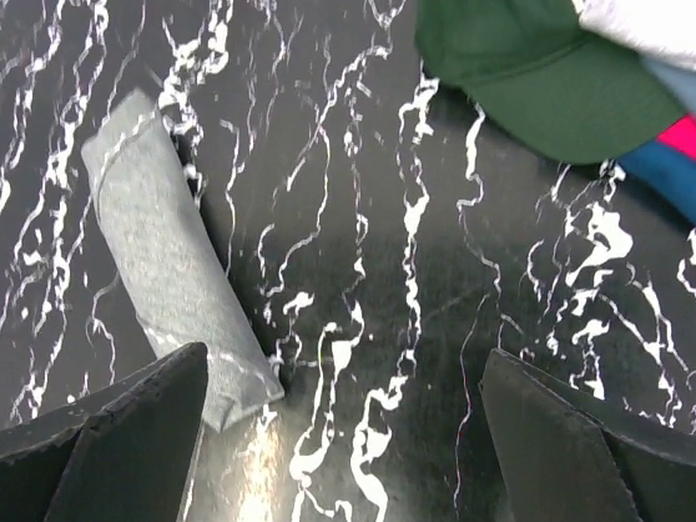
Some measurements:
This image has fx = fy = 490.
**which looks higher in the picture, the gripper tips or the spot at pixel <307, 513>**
The gripper tips are higher in the picture.

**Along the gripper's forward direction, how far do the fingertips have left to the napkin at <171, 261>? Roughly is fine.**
Roughly 0.15 m ahead of the tips.

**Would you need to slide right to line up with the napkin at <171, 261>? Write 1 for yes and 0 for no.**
0

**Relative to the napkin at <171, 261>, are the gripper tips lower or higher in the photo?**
In the photo, the gripper tips appear lower than the napkin at <171, 261>.

